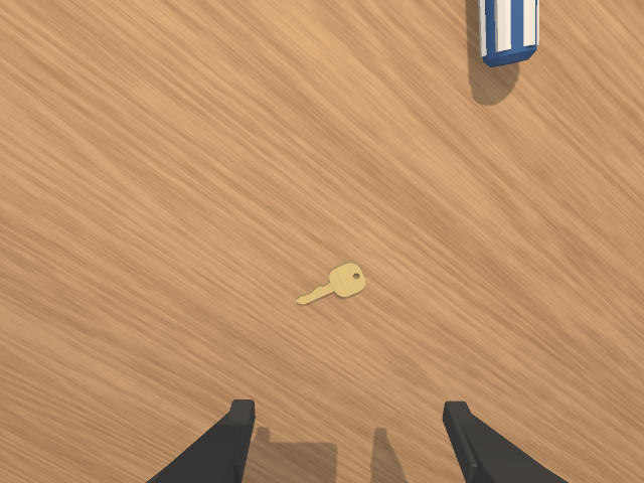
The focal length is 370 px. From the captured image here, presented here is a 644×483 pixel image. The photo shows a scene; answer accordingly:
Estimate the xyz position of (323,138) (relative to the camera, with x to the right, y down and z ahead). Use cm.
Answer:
(0.1, -5.4, 19.2)

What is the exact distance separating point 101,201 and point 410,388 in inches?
8.57

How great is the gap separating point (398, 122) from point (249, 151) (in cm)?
7.9

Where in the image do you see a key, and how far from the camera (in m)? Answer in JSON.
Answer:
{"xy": [338, 283], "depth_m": 0.214}

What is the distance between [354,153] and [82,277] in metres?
0.173

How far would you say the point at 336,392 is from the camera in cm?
24.2

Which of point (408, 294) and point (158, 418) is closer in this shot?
point (408, 294)

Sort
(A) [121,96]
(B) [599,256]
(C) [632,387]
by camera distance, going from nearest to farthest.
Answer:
(A) [121,96], (B) [599,256], (C) [632,387]

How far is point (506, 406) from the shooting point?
0.245 meters

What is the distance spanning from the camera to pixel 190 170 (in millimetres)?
197

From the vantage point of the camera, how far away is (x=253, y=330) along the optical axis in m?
0.227

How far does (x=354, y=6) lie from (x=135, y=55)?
10.8 cm

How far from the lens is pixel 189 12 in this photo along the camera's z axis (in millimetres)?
174

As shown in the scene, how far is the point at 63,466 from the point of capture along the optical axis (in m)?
0.262

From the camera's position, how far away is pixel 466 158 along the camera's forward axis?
19.5 centimetres

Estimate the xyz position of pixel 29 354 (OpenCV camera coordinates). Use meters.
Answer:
(-0.185, 0.072, 0.233)

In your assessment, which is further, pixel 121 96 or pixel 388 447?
pixel 388 447

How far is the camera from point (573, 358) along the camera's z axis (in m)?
0.233
